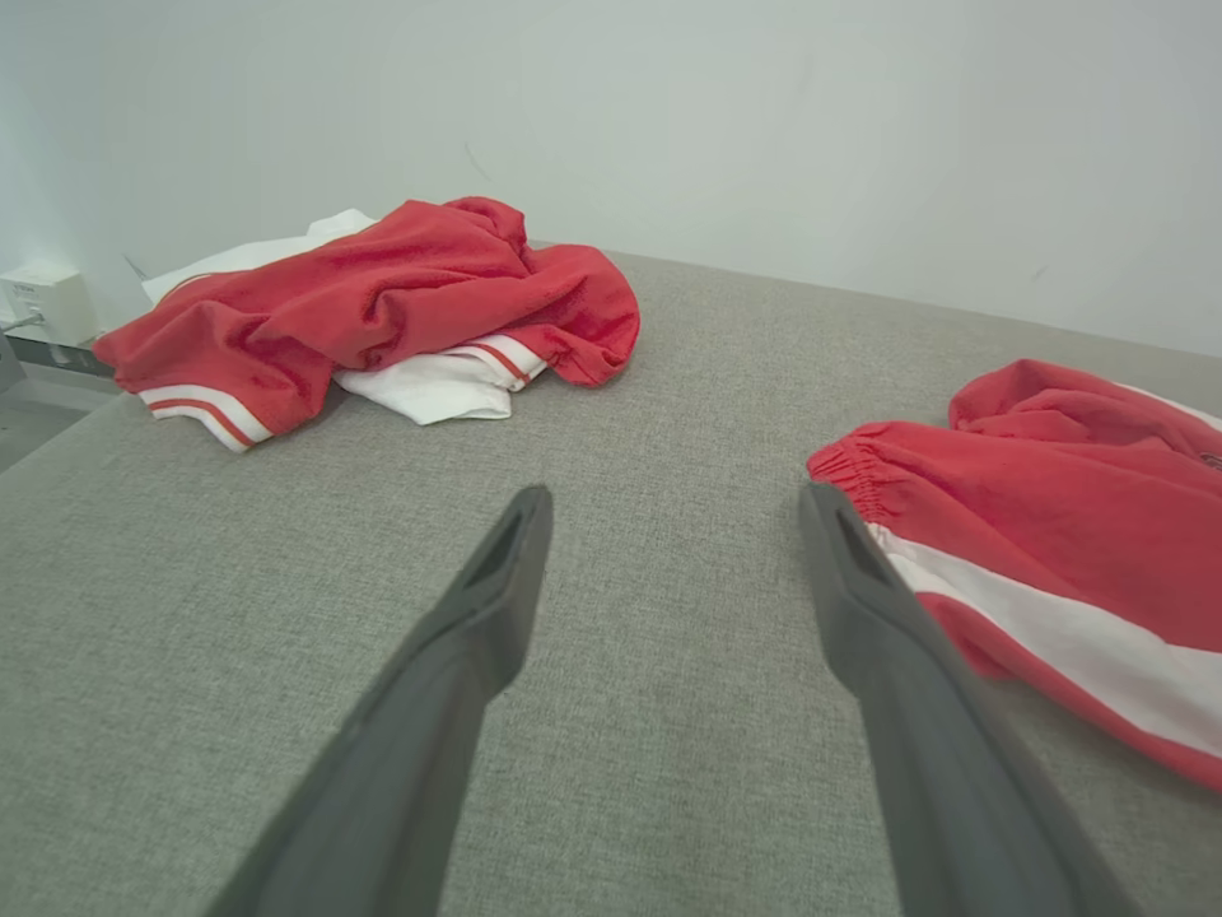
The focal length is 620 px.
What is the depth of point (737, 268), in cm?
64.9
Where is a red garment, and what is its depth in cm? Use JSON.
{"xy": [432, 282], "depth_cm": 26.8}
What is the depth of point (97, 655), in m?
0.19
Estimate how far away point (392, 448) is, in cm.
26.3
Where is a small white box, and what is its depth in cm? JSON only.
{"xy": [41, 288], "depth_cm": 74.5}
